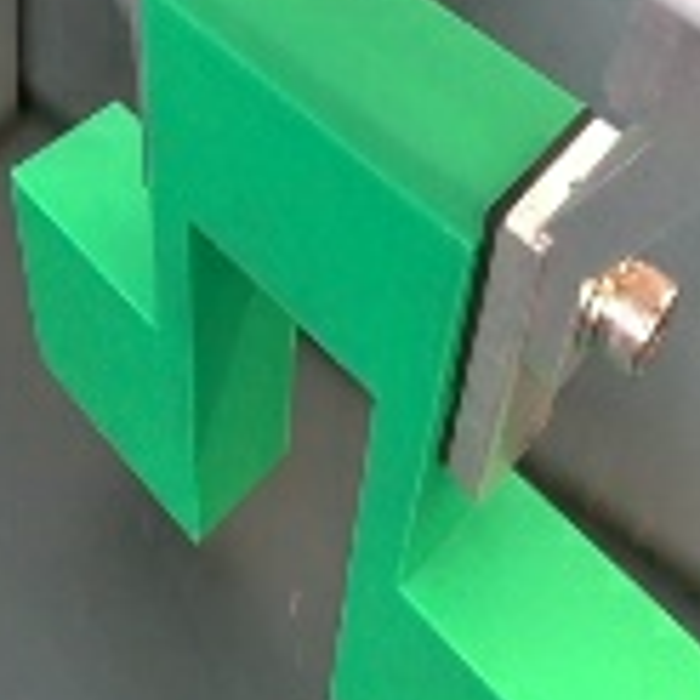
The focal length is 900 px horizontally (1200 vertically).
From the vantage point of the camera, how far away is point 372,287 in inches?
5.22

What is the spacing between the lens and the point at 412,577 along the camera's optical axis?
0.523ft

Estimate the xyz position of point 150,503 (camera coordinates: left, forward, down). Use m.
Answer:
(0.055, 0.239, 0.032)

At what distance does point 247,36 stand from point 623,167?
0.06 m

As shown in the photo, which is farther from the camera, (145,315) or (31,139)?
(31,139)

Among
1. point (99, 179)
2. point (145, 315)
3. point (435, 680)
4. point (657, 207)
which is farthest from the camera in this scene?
point (99, 179)

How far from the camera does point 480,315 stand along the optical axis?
124 mm

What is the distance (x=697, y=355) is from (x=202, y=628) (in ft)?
0.45

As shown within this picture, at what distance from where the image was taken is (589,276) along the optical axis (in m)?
0.11

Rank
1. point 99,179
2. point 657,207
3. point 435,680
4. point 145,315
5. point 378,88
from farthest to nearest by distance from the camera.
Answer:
1. point 99,179
2. point 145,315
3. point 435,680
4. point 378,88
5. point 657,207

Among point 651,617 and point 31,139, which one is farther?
point 31,139

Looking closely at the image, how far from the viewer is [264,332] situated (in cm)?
19.6

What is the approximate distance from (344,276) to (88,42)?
0.690 feet

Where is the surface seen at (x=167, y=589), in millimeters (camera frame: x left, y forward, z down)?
(47, 225, 46)

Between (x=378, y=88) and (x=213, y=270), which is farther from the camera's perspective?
(x=213, y=270)

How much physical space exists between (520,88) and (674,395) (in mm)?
121

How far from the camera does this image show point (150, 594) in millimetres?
223

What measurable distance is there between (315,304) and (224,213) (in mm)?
21

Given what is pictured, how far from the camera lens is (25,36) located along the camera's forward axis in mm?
325

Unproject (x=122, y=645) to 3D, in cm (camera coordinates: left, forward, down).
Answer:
(5.7, 21.5, 5.5)

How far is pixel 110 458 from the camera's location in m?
0.25

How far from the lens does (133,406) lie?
8.09 inches

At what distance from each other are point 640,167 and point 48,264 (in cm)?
14.9
